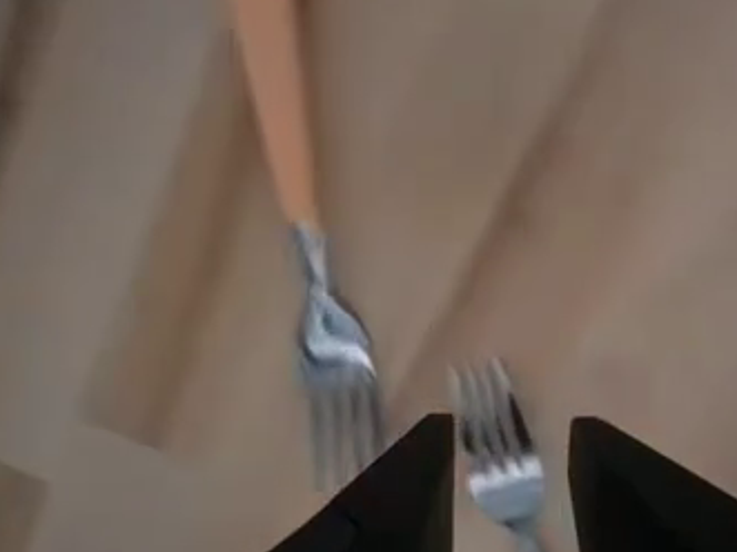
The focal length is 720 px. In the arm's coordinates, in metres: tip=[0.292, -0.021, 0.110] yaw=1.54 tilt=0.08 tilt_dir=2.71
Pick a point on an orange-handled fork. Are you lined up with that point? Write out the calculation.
Orange-handled fork: at (288, 145)
Where the gripper would land: (479, 284)
Error right in the image ≈ -0.054 m
Error up in the image ≈ 0.043 m
Image right, in the arm's axes = (cos(yaw), sin(yaw)) = (cos(1.54), sin(1.54)) = (0.031, 1.000)
Image up, in the arm's axes = (-sin(yaw), cos(yaw)) = (-1.000, 0.031)
Move = error right × image right + error up × image up = -0.054 × (0.031, 1.000) + 0.043 × (-1.000, 0.031) = (-0.045, -0.053) m
New position = tip + move = (0.292, -0.021) + (-0.045, -0.053) = (0.247, -0.074) m
Distance to move = √((-0.045)² + (-0.053)²) = 0.070 m
Lined up (within 0.02 m)? 0.070 ≥ 0.02, so no
